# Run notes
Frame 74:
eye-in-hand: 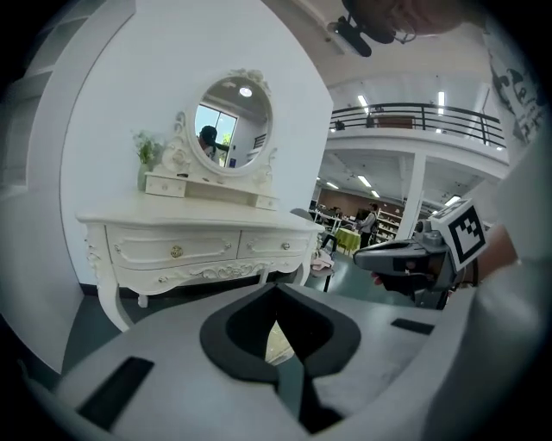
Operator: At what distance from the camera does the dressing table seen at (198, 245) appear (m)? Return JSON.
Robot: {"answer_m": 0.350}
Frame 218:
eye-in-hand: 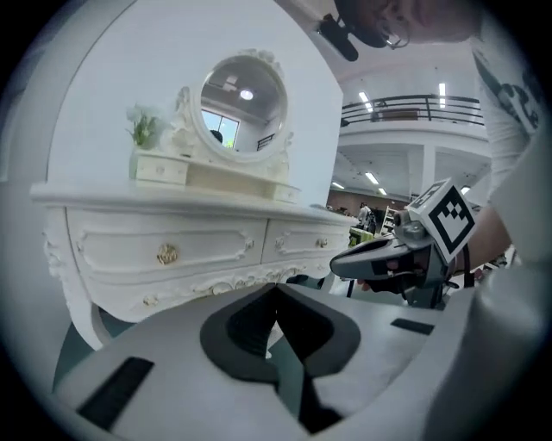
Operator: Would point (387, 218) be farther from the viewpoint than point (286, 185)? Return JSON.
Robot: {"answer": true}
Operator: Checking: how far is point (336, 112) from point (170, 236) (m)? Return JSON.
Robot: {"answer_m": 1.456}
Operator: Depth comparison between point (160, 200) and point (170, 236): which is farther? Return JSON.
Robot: {"answer": "point (170, 236)"}
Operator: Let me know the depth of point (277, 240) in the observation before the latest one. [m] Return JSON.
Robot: {"answer_m": 0.536}
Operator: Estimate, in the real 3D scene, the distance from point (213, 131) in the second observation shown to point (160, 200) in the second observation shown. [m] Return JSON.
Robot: {"answer_m": 0.522}
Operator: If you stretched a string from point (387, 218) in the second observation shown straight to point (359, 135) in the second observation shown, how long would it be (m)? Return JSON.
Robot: {"answer_m": 3.574}
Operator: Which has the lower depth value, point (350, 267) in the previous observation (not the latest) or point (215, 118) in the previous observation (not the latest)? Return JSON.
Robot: {"answer": "point (215, 118) in the previous observation (not the latest)"}
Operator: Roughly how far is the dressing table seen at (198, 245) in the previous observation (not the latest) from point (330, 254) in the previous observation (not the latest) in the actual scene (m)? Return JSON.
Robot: {"answer_m": 1.009}
